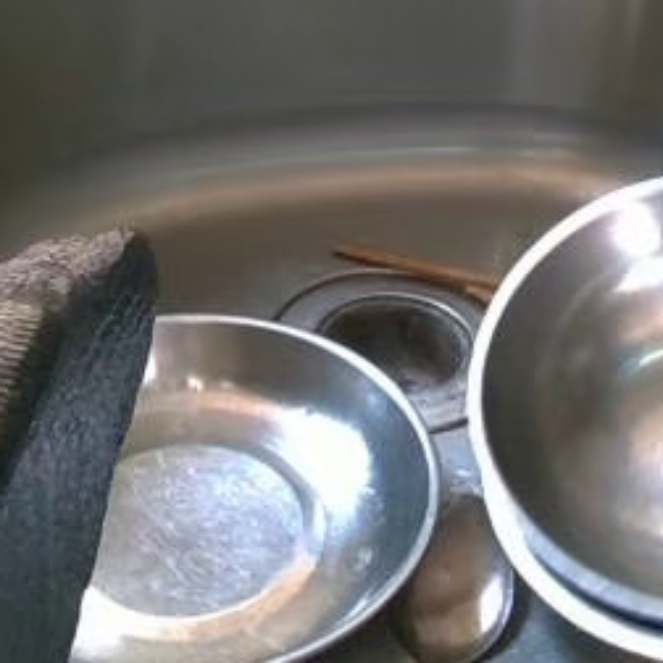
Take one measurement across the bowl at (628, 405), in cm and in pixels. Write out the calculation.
Real size ≈ 14.3 cm
Opposite edges: (604, 198), (654, 627)
Apparent size = √((654 − 604)² + (627 − 198)²) = 432 px
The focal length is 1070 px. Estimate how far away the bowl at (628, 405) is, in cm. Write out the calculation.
Depth = focal length × real size ÷ apparent size = 1070 × 14.3 ÷ 432 = 35.4 cm
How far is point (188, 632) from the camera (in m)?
0.334
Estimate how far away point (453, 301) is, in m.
0.497
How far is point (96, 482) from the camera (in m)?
0.084
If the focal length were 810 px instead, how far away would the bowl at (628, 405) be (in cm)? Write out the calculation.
Depth = focal length × real size ÷ apparent size = 810 × 14.3 ÷ 432 = 26.8 cm
